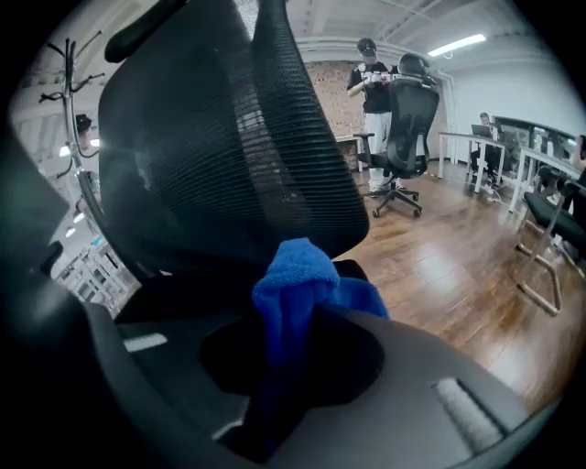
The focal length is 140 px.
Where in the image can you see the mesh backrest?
(230,138)

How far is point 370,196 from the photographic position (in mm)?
1422

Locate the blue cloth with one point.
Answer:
[298,279]

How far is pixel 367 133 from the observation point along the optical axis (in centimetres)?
83.1
